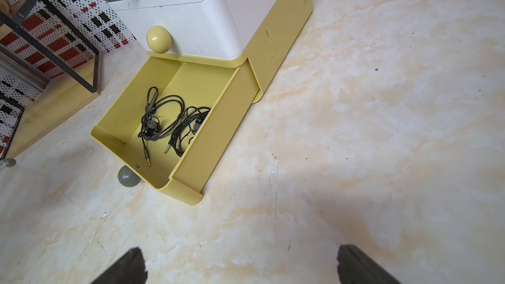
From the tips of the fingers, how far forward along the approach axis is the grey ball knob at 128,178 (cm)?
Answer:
15.7 centimeters
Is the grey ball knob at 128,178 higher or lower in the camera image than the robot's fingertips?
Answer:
higher
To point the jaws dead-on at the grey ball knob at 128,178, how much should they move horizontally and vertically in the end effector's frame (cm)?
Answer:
14.6 centimeters to the left, 6.7 centimeters down
